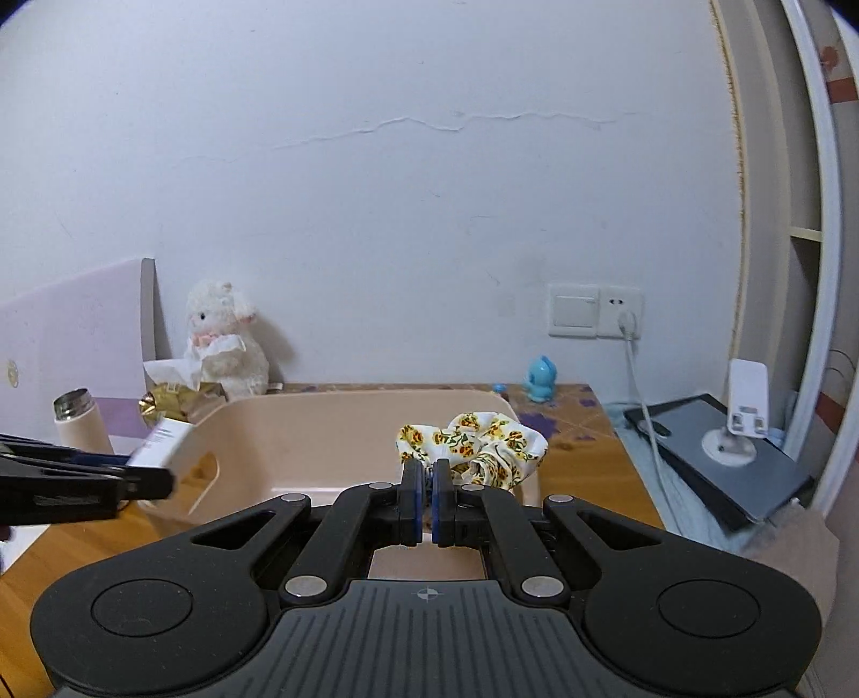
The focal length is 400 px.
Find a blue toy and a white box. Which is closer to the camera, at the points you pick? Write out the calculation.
Blue toy: pixel (542, 378), depth ≈ 61.6 cm
White box: pixel (157, 442), depth ≈ 20.8 cm
Depths: 20.8 < 61.6
Closer: white box
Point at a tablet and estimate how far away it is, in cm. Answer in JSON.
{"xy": [687, 438], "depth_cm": 54.2}
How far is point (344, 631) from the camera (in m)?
0.047
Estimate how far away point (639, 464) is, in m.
0.540
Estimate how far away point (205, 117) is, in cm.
57.6
